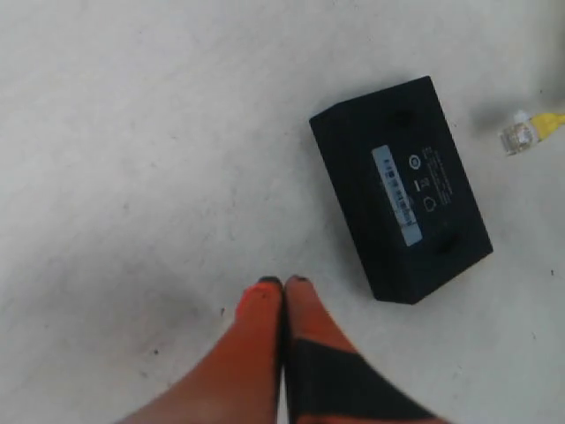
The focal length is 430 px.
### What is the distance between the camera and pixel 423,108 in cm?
18.1 cm

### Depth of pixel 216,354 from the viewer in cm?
7.7 cm

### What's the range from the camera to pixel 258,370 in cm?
7.3 cm

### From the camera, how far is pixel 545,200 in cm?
25.0 cm

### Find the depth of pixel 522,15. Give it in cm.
26.6 cm

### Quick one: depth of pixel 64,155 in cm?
13.6 cm

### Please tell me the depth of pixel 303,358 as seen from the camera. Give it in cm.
7.9 cm

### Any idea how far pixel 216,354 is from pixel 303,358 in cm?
1.5 cm

